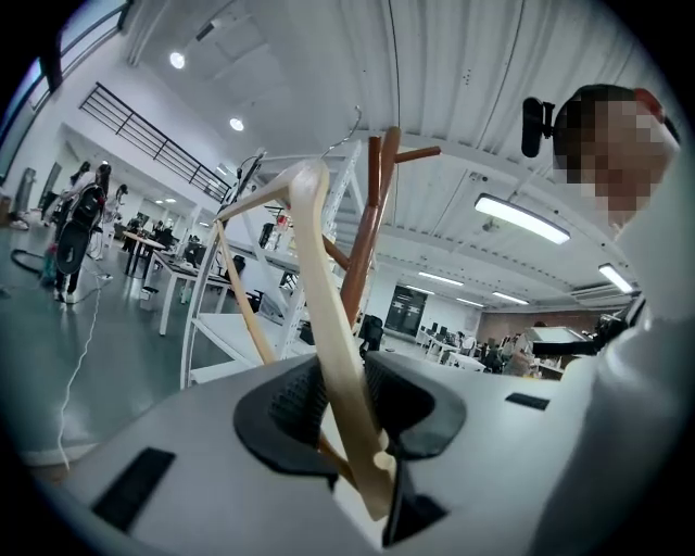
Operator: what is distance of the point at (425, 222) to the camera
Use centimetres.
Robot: 256.4 centimetres
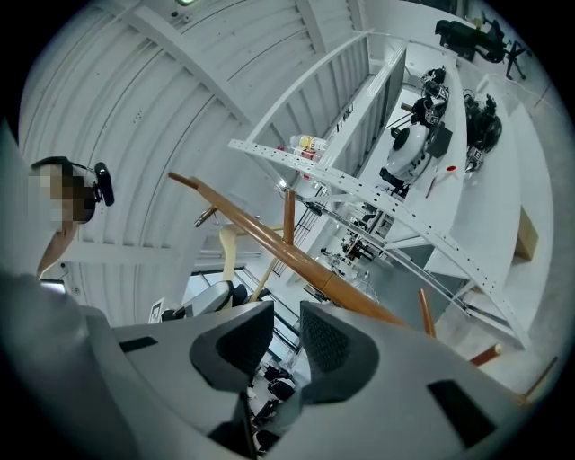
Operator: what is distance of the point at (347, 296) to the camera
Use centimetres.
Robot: 15.9 centimetres
